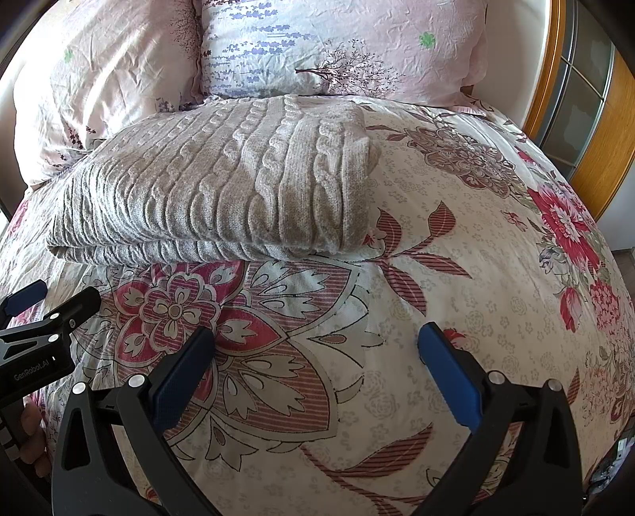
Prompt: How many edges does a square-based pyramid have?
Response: Eight edges.

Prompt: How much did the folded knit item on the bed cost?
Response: I can't tell what it cost from a photo.

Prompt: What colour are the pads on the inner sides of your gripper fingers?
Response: The pads on my gripper fingers are blue.

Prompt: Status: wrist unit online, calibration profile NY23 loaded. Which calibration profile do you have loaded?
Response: Calibration profile NY23 is loaded.

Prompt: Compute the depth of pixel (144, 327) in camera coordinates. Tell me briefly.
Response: The camera sees pixel (144, 327) at a depth of 107 mm.

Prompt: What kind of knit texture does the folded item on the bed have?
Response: It has a cable-knit texture with twisted, braid-like ridges.

